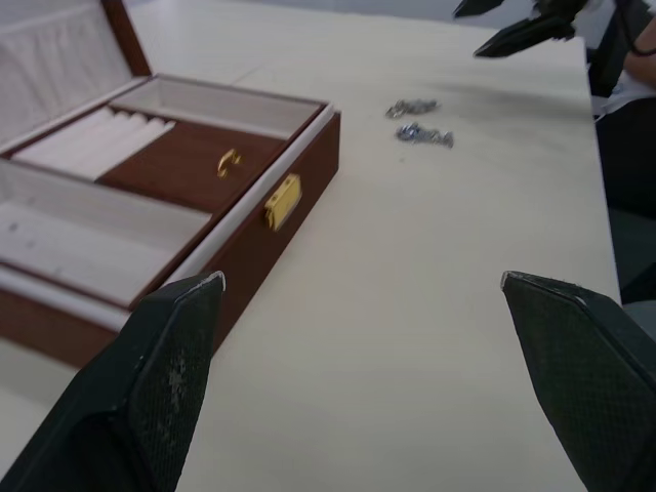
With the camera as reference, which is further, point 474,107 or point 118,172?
point 474,107

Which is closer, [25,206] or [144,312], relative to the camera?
[144,312]

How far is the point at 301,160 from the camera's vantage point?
255 mm

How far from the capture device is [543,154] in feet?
1.187

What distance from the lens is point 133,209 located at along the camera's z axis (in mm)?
214

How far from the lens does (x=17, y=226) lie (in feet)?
0.738

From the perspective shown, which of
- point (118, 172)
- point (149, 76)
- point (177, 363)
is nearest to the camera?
point (177, 363)

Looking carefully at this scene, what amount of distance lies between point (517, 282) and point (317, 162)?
0.207 meters

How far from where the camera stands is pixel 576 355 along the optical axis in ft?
0.237

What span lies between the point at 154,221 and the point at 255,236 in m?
0.053

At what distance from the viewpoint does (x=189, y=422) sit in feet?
0.249

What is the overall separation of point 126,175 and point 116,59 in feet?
0.564

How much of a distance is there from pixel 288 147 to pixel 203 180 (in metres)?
0.059

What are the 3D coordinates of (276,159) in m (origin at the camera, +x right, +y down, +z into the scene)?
(-0.032, -0.051, 0.244)

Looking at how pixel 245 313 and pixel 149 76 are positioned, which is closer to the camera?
pixel 245 313

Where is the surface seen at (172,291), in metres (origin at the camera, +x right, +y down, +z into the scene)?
(-0.030, 0.009, 0.078)

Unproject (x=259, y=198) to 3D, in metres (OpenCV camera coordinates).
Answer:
(-0.038, -0.025, 0.221)

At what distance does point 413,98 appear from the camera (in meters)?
0.448

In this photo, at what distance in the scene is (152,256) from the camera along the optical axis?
7.74 inches

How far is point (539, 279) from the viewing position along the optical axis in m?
0.089

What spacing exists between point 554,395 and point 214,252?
0.151 meters

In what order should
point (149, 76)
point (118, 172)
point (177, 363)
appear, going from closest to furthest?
point (177, 363) < point (118, 172) < point (149, 76)

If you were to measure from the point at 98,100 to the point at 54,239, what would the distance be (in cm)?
16.5
